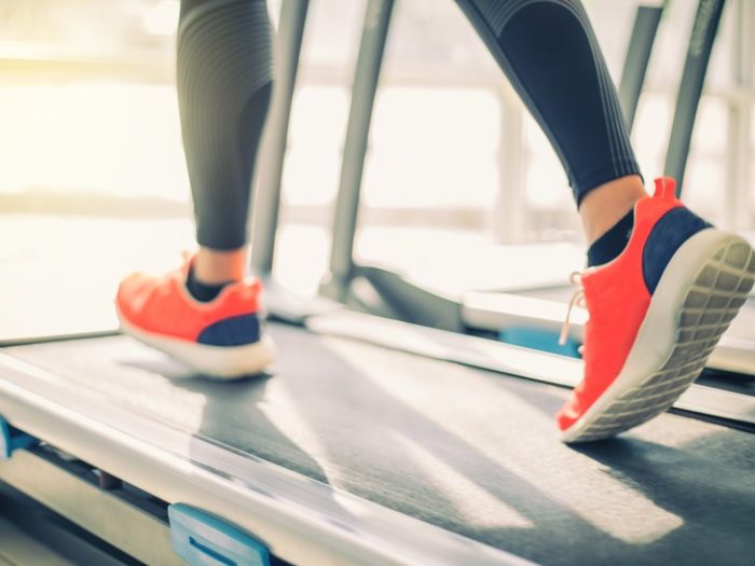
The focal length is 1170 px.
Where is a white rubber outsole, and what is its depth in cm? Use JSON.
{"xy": [209, 354], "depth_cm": 166.8}
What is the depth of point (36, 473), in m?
1.61
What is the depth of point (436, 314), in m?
2.37
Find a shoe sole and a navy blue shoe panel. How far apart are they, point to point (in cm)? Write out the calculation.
Shoe sole: at (673, 334), depth ≈ 119.6 cm
Navy blue shoe panel: at (668, 242), depth ≈ 120.9 cm
Offset in the image plane ≈ 9.6 cm
Depth offset = 120.9 - 119.6 = 1.3 cm
Total distance = √(offset in the image plane² + depth offset²) = √(9.6² + 1.3²) = 9.7 cm
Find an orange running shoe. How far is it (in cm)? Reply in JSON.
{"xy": [196, 322], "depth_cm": 165.2}
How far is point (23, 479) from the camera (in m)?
1.65
